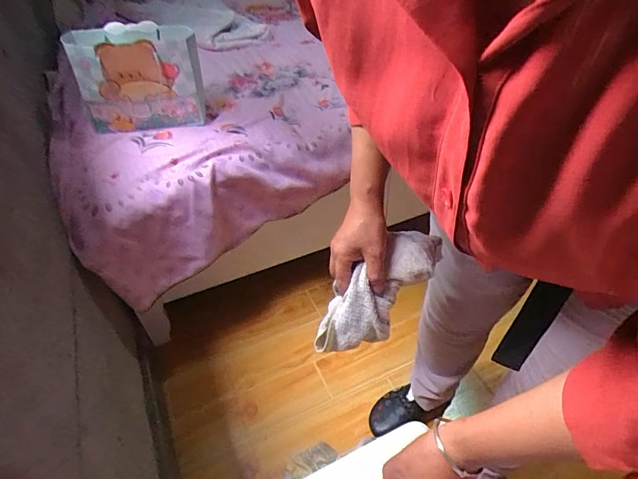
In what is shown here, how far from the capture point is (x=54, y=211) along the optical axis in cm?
67.7

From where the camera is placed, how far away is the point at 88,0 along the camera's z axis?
143.8cm

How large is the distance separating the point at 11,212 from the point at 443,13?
1.857ft

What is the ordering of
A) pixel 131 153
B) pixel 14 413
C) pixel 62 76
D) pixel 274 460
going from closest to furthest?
pixel 14 413 < pixel 131 153 < pixel 274 460 < pixel 62 76

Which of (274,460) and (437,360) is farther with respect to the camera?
(274,460)

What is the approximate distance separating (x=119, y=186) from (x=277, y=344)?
63.0 centimetres

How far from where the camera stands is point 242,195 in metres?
0.887

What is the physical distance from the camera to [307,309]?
1255 millimetres

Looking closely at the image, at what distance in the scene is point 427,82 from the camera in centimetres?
22.1

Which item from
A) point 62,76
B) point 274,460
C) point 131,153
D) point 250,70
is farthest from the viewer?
point 250,70

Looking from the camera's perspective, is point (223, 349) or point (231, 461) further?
point (223, 349)

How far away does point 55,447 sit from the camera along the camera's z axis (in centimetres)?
45.7

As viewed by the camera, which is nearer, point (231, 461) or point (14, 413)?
point (14, 413)

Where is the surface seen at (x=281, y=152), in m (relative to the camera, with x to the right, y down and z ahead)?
(-0.085, -0.196, 0.901)

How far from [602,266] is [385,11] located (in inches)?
7.12

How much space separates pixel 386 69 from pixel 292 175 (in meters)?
0.666

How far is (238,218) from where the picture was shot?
3.087 feet

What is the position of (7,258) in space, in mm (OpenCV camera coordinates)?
(-377, 24, 484)

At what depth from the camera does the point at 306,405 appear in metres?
1.019

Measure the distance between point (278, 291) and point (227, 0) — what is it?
4.652 feet

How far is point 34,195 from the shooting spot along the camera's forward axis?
0.615 metres

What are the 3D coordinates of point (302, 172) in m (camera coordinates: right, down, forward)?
(-0.037, -0.152, 0.915)

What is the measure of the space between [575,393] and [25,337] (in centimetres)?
57.2
